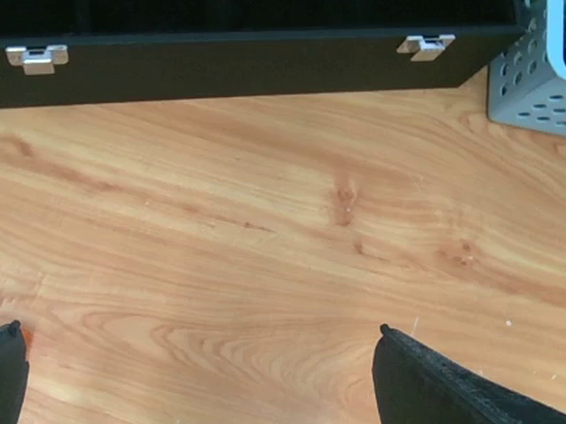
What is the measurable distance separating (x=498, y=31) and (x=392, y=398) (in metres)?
0.305

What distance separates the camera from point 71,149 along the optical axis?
37.2 centimetres

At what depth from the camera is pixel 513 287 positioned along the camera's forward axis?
433mm

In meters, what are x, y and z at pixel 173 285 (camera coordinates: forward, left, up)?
(0.369, 0.069, -0.046)

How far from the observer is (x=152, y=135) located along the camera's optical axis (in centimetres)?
38.8

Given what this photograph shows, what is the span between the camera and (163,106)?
0.395m

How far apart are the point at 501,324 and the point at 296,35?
9.35 inches

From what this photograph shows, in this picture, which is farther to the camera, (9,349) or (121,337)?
(121,337)

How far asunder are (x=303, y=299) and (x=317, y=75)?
0.144 m

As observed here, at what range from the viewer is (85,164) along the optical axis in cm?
37.2

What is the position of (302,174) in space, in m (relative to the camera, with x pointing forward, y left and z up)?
(0.410, -0.011, 0.024)

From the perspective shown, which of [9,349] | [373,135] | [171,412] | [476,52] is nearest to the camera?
[9,349]

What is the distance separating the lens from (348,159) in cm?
42.2

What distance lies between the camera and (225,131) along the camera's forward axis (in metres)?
0.403

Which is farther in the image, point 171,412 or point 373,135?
point 373,135

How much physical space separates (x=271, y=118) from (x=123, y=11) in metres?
0.118

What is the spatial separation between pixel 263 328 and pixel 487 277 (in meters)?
0.162

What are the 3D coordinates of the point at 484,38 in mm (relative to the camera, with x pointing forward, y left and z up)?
(384, -118, 102)

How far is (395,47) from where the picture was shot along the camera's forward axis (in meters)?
0.377

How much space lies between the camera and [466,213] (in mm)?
437

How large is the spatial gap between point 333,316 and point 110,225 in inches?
6.05

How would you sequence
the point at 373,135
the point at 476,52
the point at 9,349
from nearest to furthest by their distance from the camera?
the point at 9,349 → the point at 476,52 → the point at 373,135

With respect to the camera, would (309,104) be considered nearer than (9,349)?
No
